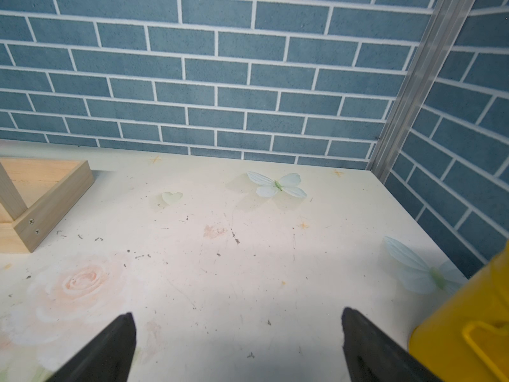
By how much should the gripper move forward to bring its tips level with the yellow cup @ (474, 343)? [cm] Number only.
2.4
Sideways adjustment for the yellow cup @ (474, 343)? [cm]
right by 15.8
